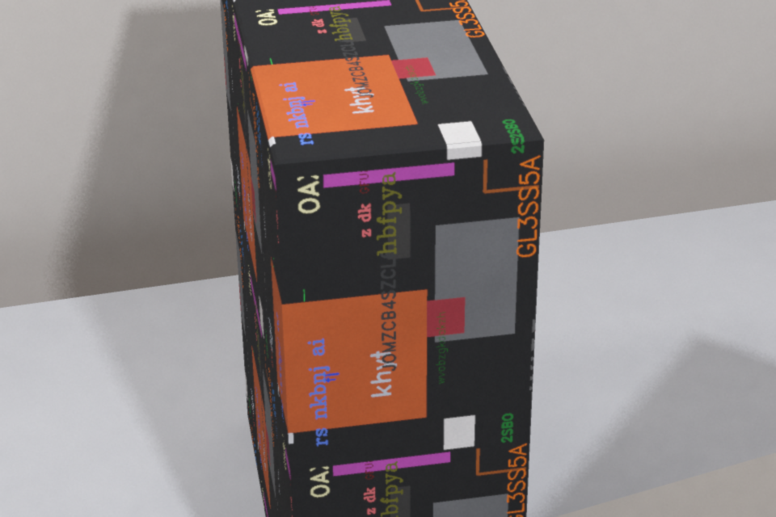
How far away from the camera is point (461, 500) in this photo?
1.564 feet

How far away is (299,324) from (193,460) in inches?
8.21

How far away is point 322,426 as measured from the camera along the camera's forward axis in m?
0.454

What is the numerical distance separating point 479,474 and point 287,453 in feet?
0.181

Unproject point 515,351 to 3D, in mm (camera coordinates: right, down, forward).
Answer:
(34, 25, 452)

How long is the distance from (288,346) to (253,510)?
181 mm

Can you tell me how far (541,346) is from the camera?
690mm

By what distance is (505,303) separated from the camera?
443 millimetres

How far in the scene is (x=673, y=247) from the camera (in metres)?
0.755

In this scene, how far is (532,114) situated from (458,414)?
1.120ft

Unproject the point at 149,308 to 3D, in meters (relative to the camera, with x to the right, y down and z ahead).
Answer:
(-0.102, 0.022, 0.716)

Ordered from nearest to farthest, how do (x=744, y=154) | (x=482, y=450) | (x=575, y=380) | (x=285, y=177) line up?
(x=285, y=177), (x=482, y=450), (x=575, y=380), (x=744, y=154)

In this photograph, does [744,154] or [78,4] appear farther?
[744,154]

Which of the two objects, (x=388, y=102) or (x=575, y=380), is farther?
(x=575, y=380)

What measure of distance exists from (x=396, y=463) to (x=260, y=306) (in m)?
0.075

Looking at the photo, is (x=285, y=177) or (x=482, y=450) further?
(x=482, y=450)

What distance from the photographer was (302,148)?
0.415 m

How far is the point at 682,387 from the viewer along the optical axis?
0.665 m

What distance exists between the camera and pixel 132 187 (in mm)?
748

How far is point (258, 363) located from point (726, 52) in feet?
1.110

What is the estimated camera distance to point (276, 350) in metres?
0.467

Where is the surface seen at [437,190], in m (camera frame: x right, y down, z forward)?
(0.013, -0.017, 0.421)

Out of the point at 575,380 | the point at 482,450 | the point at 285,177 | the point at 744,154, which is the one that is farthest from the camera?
the point at 744,154
